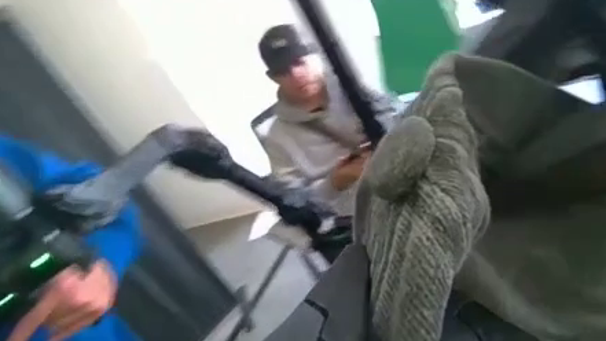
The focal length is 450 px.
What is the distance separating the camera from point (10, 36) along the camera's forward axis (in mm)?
1844

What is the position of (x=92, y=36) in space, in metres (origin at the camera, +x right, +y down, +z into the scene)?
(-1.239, -0.791, 2.716)

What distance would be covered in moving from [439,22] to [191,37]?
151.9 cm

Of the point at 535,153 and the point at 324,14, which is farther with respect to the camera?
the point at 324,14

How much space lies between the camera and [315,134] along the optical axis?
1.573 meters

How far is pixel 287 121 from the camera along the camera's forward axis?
1542 millimetres

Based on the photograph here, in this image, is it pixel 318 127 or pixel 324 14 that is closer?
pixel 324 14

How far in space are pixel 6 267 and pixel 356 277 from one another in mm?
498

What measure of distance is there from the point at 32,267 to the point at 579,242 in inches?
19.77

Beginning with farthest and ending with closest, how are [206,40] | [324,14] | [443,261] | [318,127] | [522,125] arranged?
[206,40] > [318,127] > [324,14] > [522,125] > [443,261]

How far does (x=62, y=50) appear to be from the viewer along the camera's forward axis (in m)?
2.747

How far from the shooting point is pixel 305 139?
1552mm

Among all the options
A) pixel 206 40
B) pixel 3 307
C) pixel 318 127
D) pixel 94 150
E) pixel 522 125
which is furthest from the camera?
pixel 206 40

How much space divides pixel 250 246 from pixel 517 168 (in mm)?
3167

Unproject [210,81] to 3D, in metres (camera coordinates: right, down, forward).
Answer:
(-0.568, -0.552, 2.824)

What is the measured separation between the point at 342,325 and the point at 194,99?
2.942m

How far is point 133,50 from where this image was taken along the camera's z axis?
2.751 meters

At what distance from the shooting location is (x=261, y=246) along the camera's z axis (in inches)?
123.22

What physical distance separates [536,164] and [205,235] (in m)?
3.850

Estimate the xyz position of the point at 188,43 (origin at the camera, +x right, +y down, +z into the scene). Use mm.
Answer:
(-679, -762, 2727)

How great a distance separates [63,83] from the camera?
195.8 cm

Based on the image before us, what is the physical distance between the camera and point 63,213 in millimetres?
525

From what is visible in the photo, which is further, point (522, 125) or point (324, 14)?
point (324, 14)
